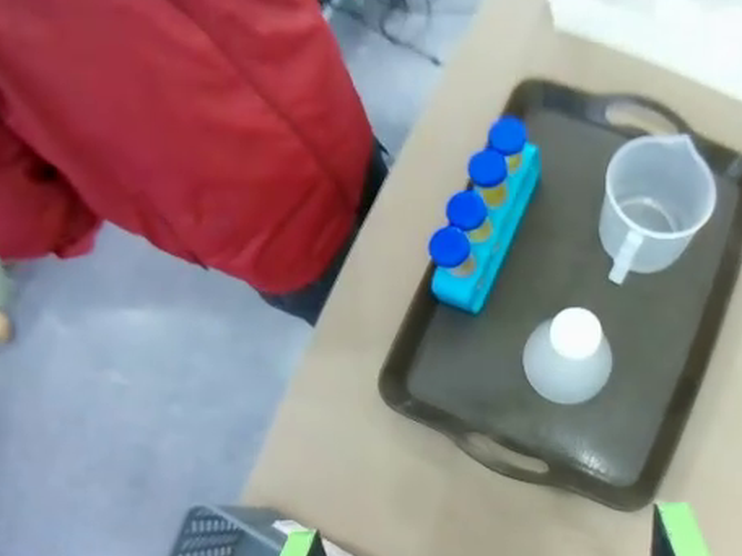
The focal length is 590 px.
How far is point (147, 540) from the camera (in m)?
1.612
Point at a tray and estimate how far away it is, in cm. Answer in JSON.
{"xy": [451, 374], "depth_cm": 58.6}
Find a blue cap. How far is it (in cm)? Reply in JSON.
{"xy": [448, 246], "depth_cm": 48.6}
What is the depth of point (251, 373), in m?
1.627
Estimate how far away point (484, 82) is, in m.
0.629
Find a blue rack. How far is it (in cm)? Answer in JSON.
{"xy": [466, 293], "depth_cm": 54.1}
